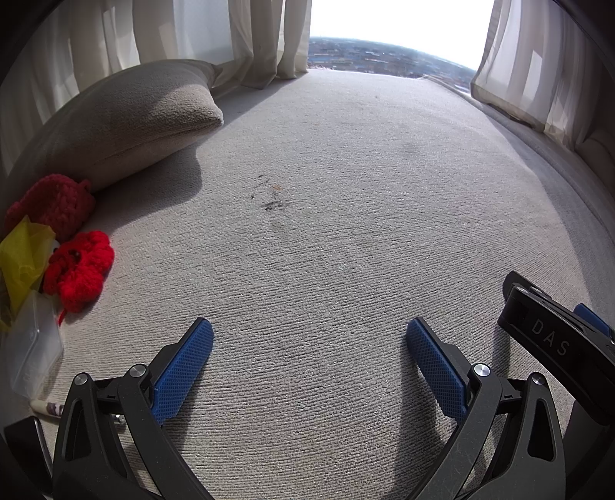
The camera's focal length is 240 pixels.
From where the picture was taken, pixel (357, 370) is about 0.11 metres away.
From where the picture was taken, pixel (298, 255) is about 0.15 metres away.
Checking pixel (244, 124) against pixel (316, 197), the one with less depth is pixel (316, 197).
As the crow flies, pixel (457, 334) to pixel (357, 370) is 0.07 metres.
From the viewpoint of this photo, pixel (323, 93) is 0.36 metres away.
